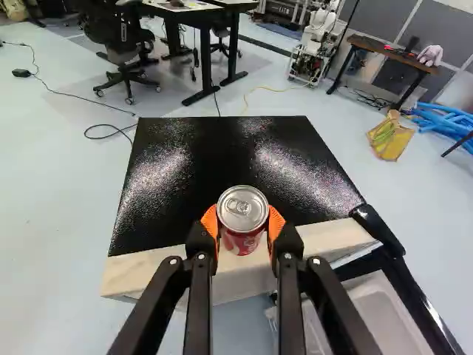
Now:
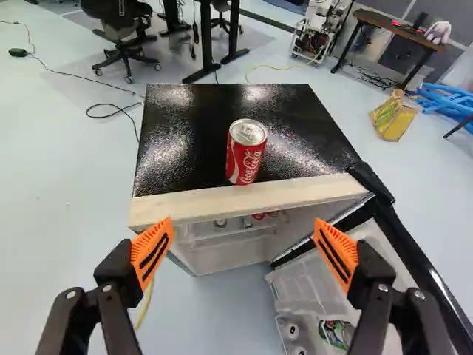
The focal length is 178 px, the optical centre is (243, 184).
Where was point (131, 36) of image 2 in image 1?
[133, 59]
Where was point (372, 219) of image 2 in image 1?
[380, 271]
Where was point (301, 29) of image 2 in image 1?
[297, 53]
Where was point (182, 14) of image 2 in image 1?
[183, 39]
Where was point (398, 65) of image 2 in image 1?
[392, 86]
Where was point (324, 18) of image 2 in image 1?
[318, 44]
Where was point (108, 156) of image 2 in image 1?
[103, 178]
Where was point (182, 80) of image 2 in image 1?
[182, 103]
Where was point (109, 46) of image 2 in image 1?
[112, 68]
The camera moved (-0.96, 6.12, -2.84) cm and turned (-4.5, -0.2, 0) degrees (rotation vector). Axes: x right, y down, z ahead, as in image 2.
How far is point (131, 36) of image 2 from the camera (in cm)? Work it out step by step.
Match in image 1: (133, 59)
Lens distortion: small
With the camera's turn undone = (133, 59) rotated by (4.5, 0.2, 0) degrees = (127, 37)
Disparity in x = 127 - 131 = -4 px, too small to triangulate
Depth ≈ 223.7 cm
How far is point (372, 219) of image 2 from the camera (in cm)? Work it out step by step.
Match in image 1: (380, 271)
Lens distortion: small
With the camera's turn undone = (380, 271) rotated by (4.5, 0.2, 0) degrees = (376, 254)
Disparity in y = 254 - 219 = 35 px
Pixels from centre = 254 - 184 = 70 px
Depth = (focal length * move down - pixels from centre * move ahead) / disparity = (178 * 6.12 - 70 * (-2.84)) / 35 = (1089.36 - (-198.8)) / 35 = 1288.16 / 35 = 36.8 cm
